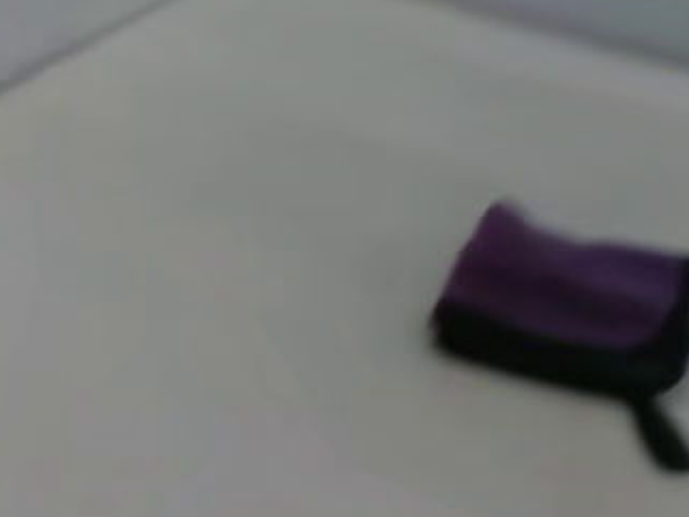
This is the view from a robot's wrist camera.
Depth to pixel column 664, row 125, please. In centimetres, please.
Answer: It's roughly 78.1 centimetres from the lens.
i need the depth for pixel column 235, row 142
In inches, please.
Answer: 26.7 inches from the camera.
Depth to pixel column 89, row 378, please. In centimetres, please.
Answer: Roughly 49.2 centimetres from the viewpoint.
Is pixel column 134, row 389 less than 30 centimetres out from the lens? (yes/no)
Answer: no
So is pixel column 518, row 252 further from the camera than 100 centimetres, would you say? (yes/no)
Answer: no
